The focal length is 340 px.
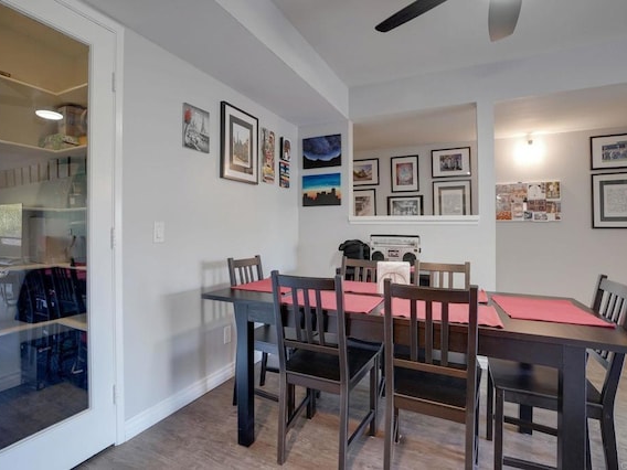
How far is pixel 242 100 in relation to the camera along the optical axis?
2855 mm

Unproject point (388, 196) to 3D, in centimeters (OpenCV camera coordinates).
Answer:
(104, -53, 485)

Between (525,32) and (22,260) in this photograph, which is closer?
(22,260)

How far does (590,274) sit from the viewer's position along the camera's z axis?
3782mm

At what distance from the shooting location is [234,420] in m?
2.09

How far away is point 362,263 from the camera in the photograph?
247 cm

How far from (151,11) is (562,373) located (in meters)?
2.49

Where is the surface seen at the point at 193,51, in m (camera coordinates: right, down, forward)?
(-0.76, -1.16, 2.14)

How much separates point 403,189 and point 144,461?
4.09 m

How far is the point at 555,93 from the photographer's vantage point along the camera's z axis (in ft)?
9.19

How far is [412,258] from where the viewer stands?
3199 millimetres

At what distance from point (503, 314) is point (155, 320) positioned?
1909 millimetres

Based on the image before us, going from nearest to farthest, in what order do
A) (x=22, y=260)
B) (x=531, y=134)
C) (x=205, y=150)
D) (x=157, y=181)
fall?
(x=22, y=260), (x=157, y=181), (x=205, y=150), (x=531, y=134)

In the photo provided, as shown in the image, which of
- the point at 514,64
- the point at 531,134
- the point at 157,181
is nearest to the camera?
the point at 157,181

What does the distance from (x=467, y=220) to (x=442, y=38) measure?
1.45 m

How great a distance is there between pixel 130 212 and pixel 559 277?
4.29m

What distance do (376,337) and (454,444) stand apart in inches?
35.1

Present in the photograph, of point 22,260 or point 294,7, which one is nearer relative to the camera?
point 22,260

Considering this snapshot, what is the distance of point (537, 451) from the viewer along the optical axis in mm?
1868

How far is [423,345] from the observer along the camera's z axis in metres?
1.52

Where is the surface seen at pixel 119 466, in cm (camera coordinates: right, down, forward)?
(-95, 113, 165)

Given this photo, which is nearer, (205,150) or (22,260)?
(22,260)

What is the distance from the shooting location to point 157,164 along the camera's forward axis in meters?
2.07
